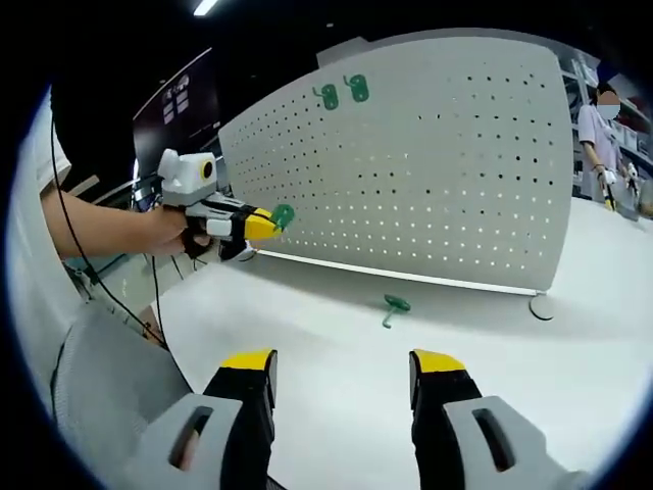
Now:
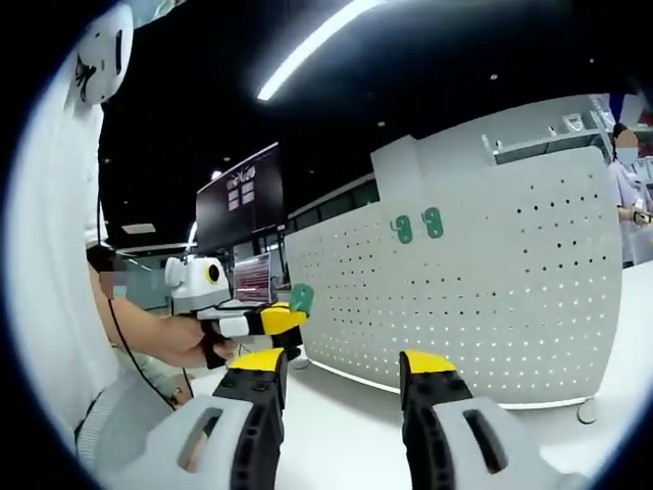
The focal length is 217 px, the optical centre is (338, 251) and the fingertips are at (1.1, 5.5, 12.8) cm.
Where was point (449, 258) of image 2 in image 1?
[377, 123]
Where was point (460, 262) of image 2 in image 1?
[389, 128]
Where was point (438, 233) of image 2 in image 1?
[363, 97]
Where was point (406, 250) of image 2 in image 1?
[332, 116]
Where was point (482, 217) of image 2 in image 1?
[410, 85]
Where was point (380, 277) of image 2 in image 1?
[308, 146]
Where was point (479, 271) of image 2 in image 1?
[407, 139]
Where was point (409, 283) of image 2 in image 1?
[337, 148]
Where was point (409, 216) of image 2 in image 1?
[335, 85]
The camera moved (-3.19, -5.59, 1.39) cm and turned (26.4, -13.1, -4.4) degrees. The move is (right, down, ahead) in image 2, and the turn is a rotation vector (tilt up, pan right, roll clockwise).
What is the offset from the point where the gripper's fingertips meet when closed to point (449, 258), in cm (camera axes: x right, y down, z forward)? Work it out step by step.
In image 1: (377, 123)
Lens distortion: too large to triangulate
Estimated depth ≈ 28.0 cm
Right of the camera ≈ 15.8 cm
Down from the camera ≈ 1.1 cm
Offset = (right, down, depth) − fingertips = (15.8, 1.1, 28.0) − (1.1, 5.5, 12.8) = (14.7, -4.4, 15.2) cm
Between the fingers? no
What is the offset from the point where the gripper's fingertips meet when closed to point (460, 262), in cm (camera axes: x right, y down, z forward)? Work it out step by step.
In image 1: (389, 128)
Lens distortion: too large to triangulate
Estimated depth ≈ 26.8 cm
Right of the camera ≈ 17.0 cm
Down from the camera ≈ 1.6 cm
Offset = (right, down, depth) − fingertips = (17.0, 1.6, 26.8) − (1.1, 5.5, 12.8) = (15.9, -3.9, 14.0) cm
Between the fingers? no
